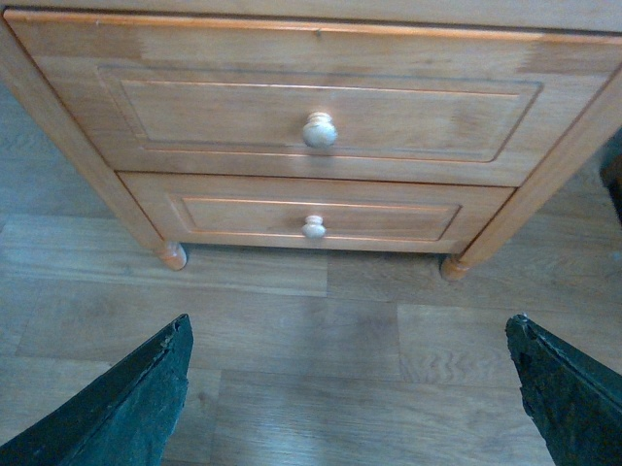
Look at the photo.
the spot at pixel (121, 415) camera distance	7.2 cm
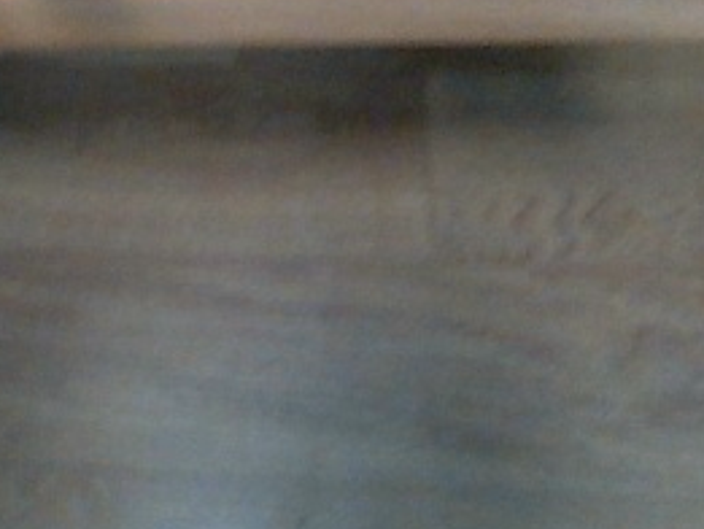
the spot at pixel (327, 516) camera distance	51.9 cm
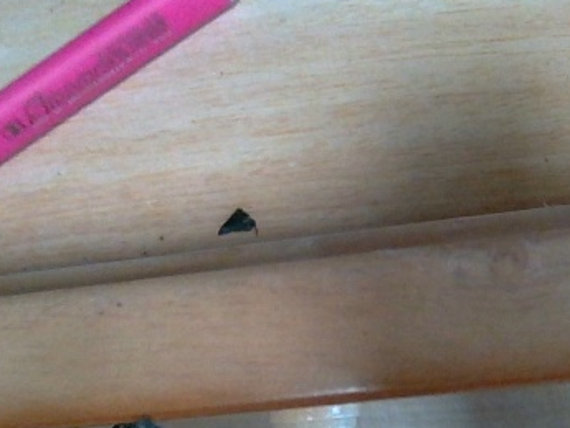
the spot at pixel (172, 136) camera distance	19.3 cm
